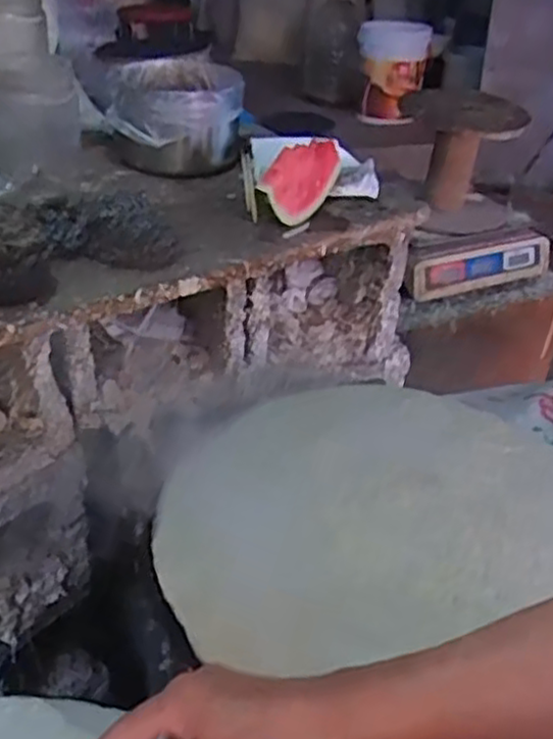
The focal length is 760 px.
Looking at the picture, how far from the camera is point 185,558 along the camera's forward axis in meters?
0.572

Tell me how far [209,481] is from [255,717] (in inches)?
10.93

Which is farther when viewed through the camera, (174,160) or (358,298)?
(358,298)

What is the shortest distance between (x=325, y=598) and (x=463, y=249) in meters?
0.958

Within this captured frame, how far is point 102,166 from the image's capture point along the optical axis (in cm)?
85.3

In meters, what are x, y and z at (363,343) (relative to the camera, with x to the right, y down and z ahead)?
(0.106, -0.031, 0.927)

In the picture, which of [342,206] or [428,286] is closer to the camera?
[342,206]

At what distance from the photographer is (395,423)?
72.5cm

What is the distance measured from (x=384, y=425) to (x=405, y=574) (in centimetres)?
18.4

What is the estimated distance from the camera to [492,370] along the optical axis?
147.4cm

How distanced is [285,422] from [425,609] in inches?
9.28

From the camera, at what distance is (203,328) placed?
867mm

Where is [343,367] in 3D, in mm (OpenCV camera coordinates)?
(83, -1, 937)

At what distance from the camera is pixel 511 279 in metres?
1.449

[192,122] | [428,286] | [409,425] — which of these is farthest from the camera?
[428,286]

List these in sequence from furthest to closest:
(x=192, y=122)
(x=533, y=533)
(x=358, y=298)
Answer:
(x=358, y=298) > (x=192, y=122) > (x=533, y=533)

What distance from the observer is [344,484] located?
0.640 metres

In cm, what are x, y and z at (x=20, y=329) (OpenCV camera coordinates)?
(-19.6, -3.1, 57.9)

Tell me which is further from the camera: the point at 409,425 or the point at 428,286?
the point at 428,286

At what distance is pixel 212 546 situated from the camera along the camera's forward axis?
57.6 centimetres

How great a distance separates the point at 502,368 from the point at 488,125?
0.454m

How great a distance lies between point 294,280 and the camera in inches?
37.14

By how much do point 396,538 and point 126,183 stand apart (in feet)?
1.586
